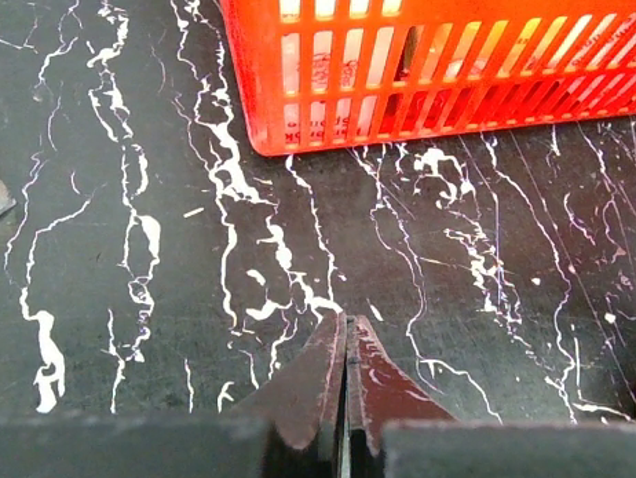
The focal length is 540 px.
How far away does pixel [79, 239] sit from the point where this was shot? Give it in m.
0.302 meters
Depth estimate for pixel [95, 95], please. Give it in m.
0.349 meters
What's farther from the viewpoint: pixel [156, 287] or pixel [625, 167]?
Pixel [625, 167]
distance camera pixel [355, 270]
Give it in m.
0.308 meters
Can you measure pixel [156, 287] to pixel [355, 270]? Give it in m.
0.110 meters
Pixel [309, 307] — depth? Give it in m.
0.295 meters
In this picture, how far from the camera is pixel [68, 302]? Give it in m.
0.285 meters
